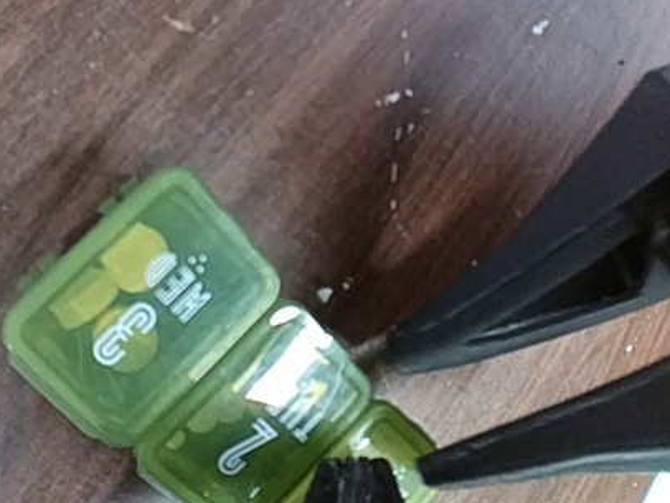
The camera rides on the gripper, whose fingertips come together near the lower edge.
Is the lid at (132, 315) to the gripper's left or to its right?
left
